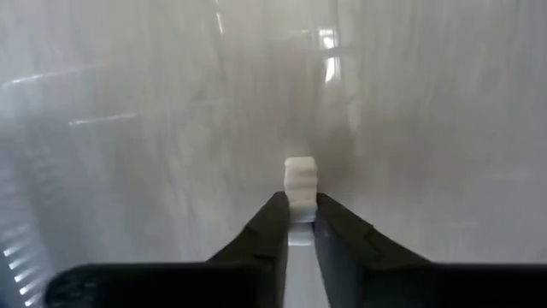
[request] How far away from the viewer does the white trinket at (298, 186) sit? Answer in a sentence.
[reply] It's 0.103 meters away.
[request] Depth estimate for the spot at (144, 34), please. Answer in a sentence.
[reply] That's 0.098 meters.
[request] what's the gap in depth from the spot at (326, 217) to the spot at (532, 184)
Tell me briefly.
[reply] By about 0.026 meters.
